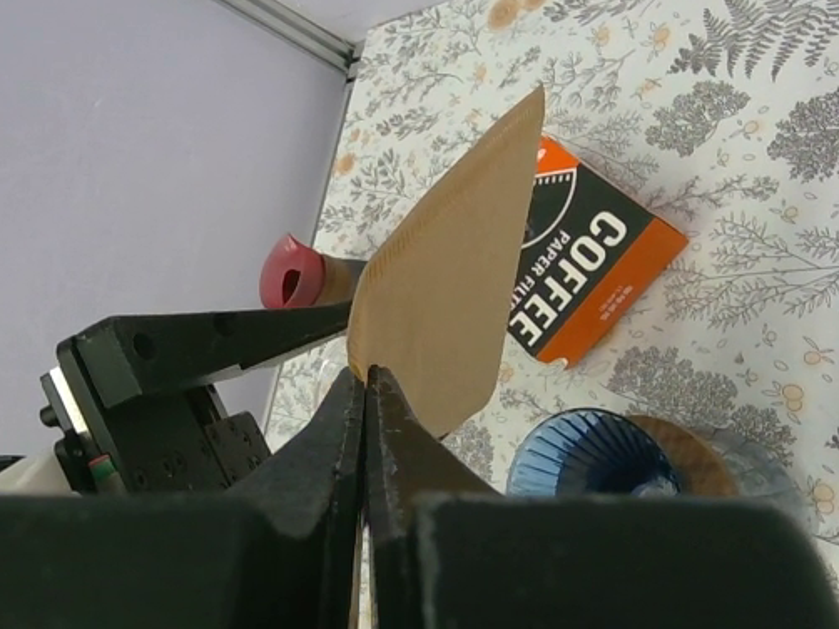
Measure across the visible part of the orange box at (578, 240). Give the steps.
True span ≈ 12.6 cm
Edge pixels: (511, 333), (615, 190)
Span in pixels = √((615 − 511)² + (333 − 190)²) = 177 px
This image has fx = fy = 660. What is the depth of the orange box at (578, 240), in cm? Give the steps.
Depth = focal length × true span ÷ span in pixels = 660 × 12.6 ÷ 177 = 47.0 cm
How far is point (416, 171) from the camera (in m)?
0.718
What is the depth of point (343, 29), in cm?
87.4
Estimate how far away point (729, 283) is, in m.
0.444
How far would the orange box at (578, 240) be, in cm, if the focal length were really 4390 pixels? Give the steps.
Depth = focal length × true span ÷ span in pixels = 4390 × 12.6 ÷ 177 = 312.5 cm
